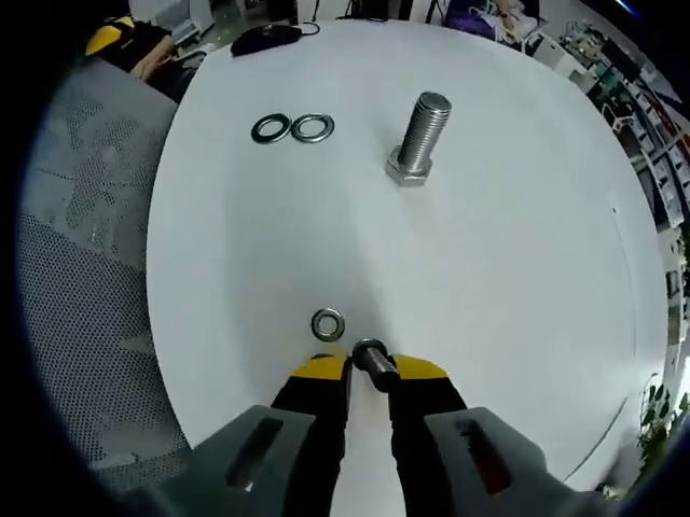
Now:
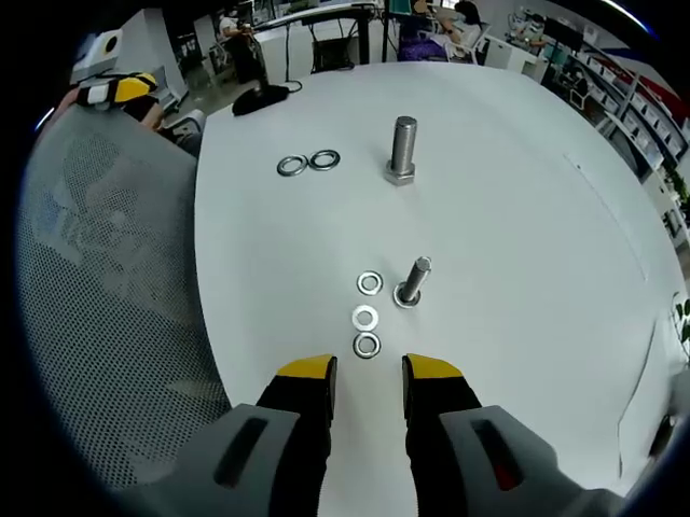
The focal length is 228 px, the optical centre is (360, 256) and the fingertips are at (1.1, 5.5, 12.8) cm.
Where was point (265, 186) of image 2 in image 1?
[236, 151]
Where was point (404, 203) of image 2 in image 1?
[406, 210]
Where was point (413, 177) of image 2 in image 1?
[425, 179]
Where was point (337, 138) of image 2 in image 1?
[342, 104]
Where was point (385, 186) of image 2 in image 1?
[384, 182]
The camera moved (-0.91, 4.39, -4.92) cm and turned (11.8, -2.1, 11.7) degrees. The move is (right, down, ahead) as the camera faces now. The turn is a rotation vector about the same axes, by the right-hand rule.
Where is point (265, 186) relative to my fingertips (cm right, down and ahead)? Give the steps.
Same point in image 1: (236, 151)
Lens distortion: too large to triangulate
Depth by eye ≈ 22.3 cm
Right of the camera ≈ -10.2 cm
Down from the camera ≈ -7.5 cm
Offset = (right, down, depth) − fingertips = (-10.2, -7.5, 22.3) − (1.1, 5.5, 12.8) = (-11.3, -13.0, 9.5) cm
If I closed now, would that point be between the fingertips? no
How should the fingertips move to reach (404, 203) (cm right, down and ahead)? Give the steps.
Same point in image 1: (406, 210)
Lens distortion: small
Corrected for the turn = (406, 210) rotated by (-11.8, 2.1, -11.7) degrees = (408, 248)
Parallax in y = 248 − 203 = 45 px
Pixels from centre = 248 − 256 = -8 px
Depth = (focal length × move down − pixels from centre × move ahead) ÷ parallax = (228 × 4.39 − (-8) × (-4.92)) ÷ 45 = (1000.92 − 39.36) ÷ 45 = 961.56 ÷ 45 = 21.4 cm
Right of the camera ≈ 4.3 cm
Down from the camera ≈ -5.2 cm
Offset = (right, down, depth) − fingertips = (4.3, -5.2, 21.4) − (1.1, 5.5, 12.8) = (3.2, -10.7, 8.6) cm
If I closed now, would that point be between the fingertips? no
